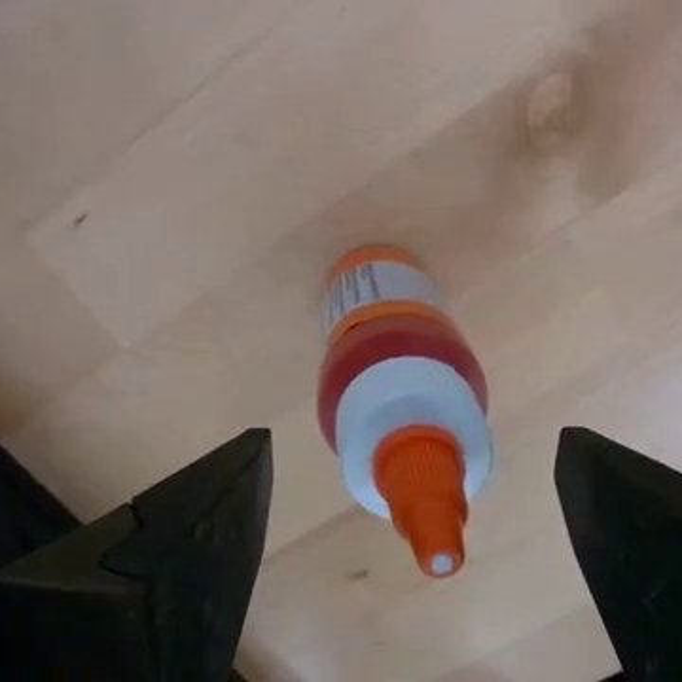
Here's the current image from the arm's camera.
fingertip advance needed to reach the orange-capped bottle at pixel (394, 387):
6 mm
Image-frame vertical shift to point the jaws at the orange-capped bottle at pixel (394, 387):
up
